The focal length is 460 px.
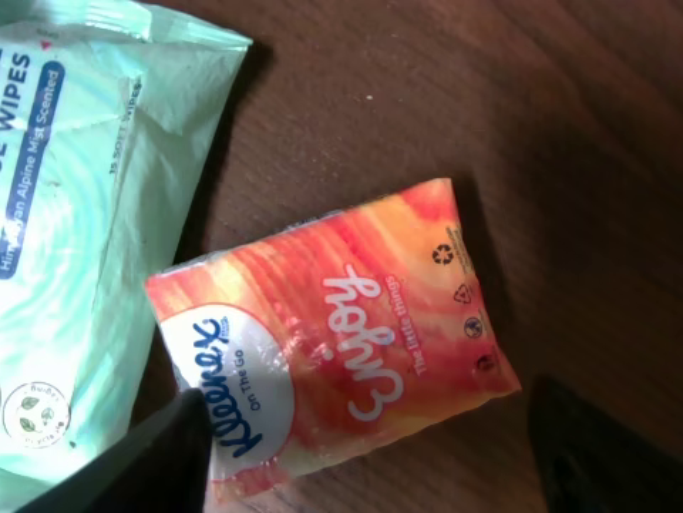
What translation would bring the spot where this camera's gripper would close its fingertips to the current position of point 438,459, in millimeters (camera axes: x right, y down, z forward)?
(23, 21, 31)

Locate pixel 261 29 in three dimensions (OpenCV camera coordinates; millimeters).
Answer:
(-23, -66, 133)

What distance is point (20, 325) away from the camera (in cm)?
10.1

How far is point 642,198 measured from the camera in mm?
131

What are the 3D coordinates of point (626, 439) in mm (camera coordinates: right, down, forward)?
(42, 27, 66)

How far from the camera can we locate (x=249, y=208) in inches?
5.12

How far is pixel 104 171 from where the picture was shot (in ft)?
0.338

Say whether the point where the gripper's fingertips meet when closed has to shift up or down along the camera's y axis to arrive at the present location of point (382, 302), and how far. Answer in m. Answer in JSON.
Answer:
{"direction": "up", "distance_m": 0.025}

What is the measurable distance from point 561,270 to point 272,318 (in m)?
0.085

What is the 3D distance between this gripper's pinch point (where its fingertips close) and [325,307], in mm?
25

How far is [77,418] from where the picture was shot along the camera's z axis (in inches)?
3.97

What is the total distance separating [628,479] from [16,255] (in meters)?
0.120

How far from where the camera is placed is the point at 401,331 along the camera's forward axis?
0.311 feet

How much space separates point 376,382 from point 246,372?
2.6 centimetres

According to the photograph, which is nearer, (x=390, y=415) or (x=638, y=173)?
(x=390, y=415)

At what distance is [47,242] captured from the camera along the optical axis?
0.101 metres

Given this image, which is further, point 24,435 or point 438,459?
point 438,459

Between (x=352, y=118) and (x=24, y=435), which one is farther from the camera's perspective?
(x=352, y=118)

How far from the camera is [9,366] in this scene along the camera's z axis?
10.0cm

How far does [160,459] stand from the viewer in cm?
7.4

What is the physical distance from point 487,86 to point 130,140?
9.7cm

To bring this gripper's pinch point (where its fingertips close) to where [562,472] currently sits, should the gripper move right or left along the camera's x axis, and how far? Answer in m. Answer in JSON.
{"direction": "right", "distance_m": 0.036}

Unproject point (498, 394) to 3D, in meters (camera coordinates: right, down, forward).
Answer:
(0.033, 0.029, 0.096)

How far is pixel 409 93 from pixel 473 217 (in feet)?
0.132

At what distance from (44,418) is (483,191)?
120mm
